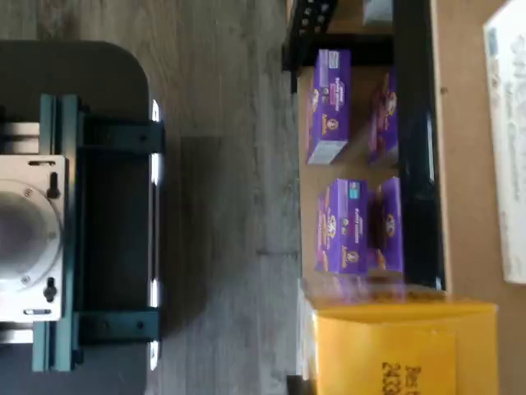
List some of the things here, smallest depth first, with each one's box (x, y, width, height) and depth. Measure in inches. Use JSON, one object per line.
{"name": "black metal shelf", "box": [283, 0, 162, 289], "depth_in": 12.5}
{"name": "purple box", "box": [316, 179, 52, 95], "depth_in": 28.3}
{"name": "purple box", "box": [307, 49, 44, 115], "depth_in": 29.1}
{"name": "purple box", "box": [369, 178, 35, 94], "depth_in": 30.9}
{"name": "purple box", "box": [369, 68, 29, 97], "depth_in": 32.8}

